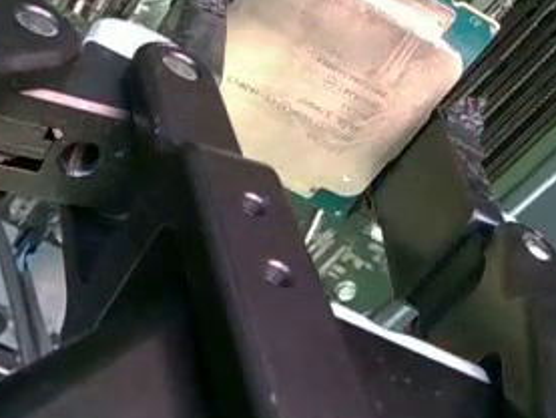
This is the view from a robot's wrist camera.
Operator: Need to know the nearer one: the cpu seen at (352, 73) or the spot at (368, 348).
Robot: The spot at (368, 348) is closer to the camera.
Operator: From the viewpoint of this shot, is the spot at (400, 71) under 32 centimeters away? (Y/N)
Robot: Y.
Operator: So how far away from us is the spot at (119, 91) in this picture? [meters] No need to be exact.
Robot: The spot at (119, 91) sits about 0.11 meters away.
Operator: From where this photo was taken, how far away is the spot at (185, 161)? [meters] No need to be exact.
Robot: That's 0.09 meters.
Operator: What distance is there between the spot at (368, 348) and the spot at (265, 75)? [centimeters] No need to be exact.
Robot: approx 7 centimeters
